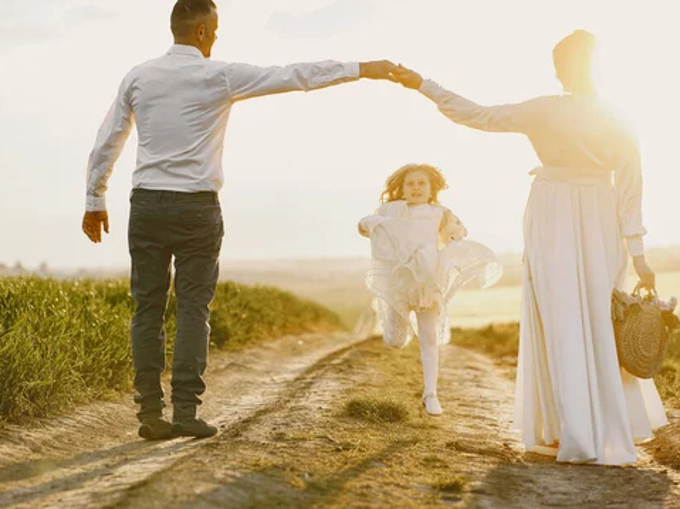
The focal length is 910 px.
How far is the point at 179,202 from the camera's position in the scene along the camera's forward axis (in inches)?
212

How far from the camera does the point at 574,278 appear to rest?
5.58 metres

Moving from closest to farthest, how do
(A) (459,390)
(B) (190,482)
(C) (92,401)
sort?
(B) (190,482) → (C) (92,401) → (A) (459,390)

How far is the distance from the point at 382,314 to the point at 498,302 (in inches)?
918

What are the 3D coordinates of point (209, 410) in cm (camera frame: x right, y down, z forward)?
(-102, 122, 703)

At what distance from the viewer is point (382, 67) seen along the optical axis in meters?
5.89

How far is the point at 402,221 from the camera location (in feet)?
24.4

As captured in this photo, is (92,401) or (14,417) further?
(92,401)

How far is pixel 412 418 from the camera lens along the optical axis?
6.68m

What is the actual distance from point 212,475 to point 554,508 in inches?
63.7

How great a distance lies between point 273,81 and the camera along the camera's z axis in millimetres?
5504

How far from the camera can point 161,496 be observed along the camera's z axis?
12.0 feet

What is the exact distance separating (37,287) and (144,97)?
4139 mm

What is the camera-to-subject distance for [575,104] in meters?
5.56

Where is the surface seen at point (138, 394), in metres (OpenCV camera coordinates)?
(-1.33, 0.93, 5.96)

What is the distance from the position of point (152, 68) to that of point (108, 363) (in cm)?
291

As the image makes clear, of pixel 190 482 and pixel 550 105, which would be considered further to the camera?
pixel 550 105

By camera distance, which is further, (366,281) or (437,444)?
(366,281)

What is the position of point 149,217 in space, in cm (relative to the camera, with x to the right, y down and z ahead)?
(-114, -22, 541)

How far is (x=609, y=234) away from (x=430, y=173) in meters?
2.20

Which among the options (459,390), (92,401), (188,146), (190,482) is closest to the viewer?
(190,482)

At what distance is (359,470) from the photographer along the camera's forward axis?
178 inches

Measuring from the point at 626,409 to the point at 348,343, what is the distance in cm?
885
